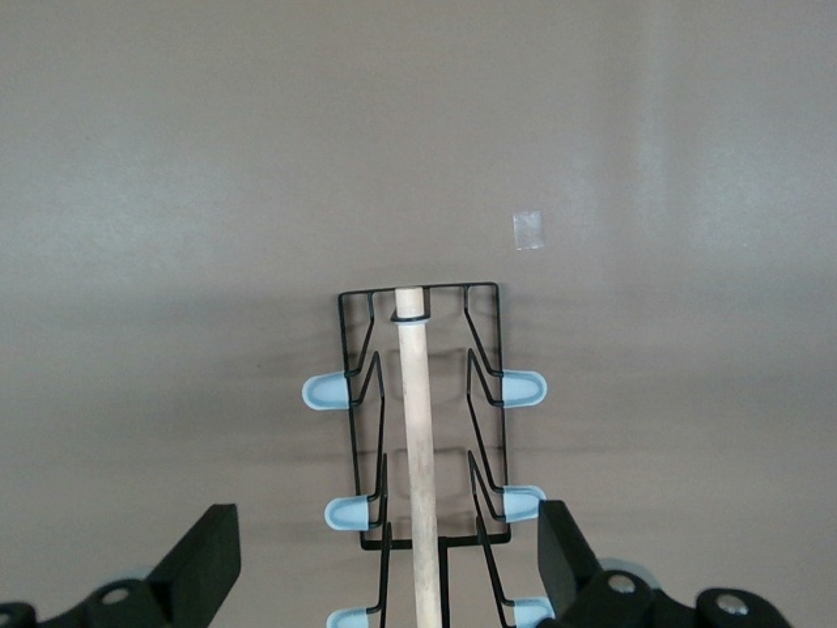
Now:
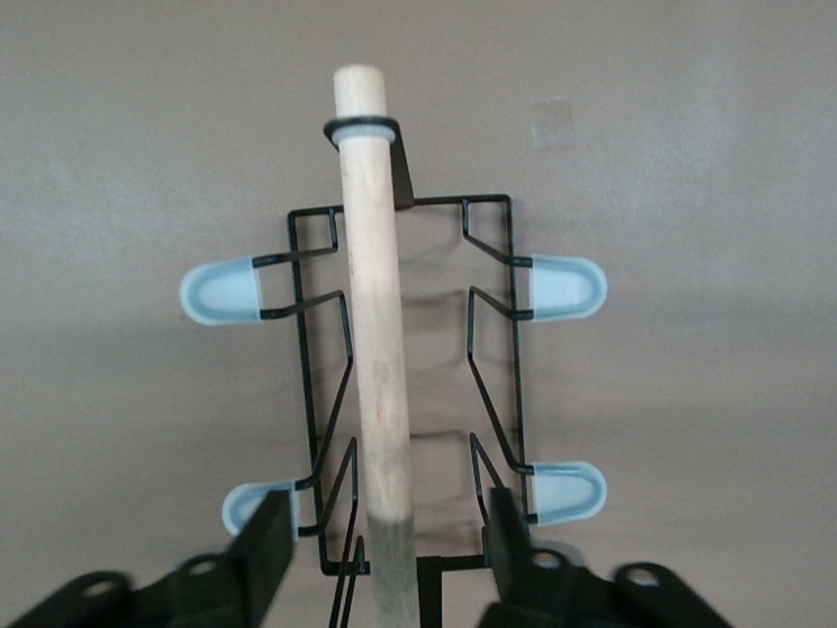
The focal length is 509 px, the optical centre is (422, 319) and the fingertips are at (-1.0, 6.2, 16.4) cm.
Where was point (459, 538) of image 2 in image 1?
[460, 523]
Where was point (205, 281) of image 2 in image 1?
[316, 385]
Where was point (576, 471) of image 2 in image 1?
[528, 491]
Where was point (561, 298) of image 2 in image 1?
[521, 394]
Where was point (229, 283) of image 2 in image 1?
[331, 386]
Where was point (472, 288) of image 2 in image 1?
[470, 350]
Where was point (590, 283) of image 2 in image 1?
[537, 385]
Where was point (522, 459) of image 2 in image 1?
[505, 469]
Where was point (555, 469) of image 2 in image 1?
[516, 489]
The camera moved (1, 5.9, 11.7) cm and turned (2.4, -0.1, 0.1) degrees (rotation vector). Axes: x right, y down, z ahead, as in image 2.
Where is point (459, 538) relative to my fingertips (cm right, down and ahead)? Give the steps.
Match in image 1: (460, 523)
Lens distortion: small
With the camera's turn undone = (460, 523) rotated by (-2.4, 0.1, -0.1) degrees = (462, 548)
Parallax in y = 548 - 538 = 10 px
Pixels from centre = 548 - 319 = 229 px
Depth = (focal length × move down - pixels from centre × move ahead) / parallax = (509 × 5.9 - 229 × 11.7) / 10 = (3003.1 - 2679.3) / 10 = 323.8 / 10 = 32.4 cm
Right of the camera = (x - centre x) × depth / focal length = (459 - 422) × 32.4 / 509 = 2.4 cm
Down from the camera = (y - centre y) × depth / focal length = (538 - 319) × 32.4 / 509 = 13.9 cm
Offset = (right, down, depth) - fingertips = (2.4, 13.9, 32.4) - (-1.0, 6.2, 16.4) = (3.4, 7.7, 16.0) cm
If I closed now, would that point be between the fingertips? no
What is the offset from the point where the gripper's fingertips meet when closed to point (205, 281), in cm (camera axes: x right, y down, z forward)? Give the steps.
Match in image 1: (316, 385)
Lens distortion: small
With the camera's turn undone = (316, 385) rotated by (-2.4, 0.1, -0.1) degrees = (316, 407)
Parallax in y = 407 - 281 = 126 px
Pixels from centre = 407 - 319 = 88 px
Depth = (focal length × move down - pixels from centre × move ahead) / parallax = (509 × 5.9 - 88 × 11.7) / 126 = (3003.1 - 1029.6) / 126 = 1973.5 / 126 = 15.7 cm
Right of the camera = (x - centre x) × depth / focal length = (205 - 422) × 15.7 / 509 = -6.7 cm
Down from the camera = (y - centre y) × depth / focal length = (281 - 319) × 15.7 / 509 = -1.2 cm
Offset = (right, down, depth) - fingertips = (-6.7, -1.2, 15.7) - (-1.0, 6.2, 16.4) = (-5.7, -7.4, -0.7) cm
If I closed now, would that point be between the fingertips? no
